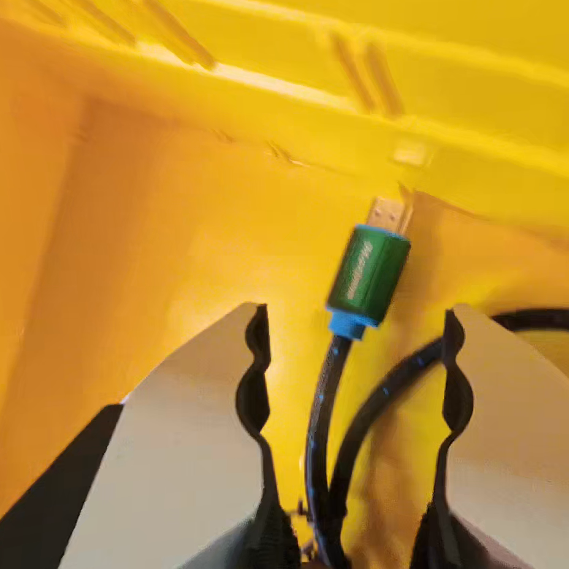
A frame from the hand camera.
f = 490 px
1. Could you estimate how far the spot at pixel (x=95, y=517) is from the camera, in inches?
2.8in
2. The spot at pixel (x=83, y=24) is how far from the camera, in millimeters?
140mm
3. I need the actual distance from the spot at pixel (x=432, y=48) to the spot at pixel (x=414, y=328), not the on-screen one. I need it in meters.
0.090m
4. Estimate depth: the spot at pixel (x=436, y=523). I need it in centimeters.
7.0cm
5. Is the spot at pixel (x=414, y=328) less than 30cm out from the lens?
yes
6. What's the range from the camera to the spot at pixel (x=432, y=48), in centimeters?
7.9cm
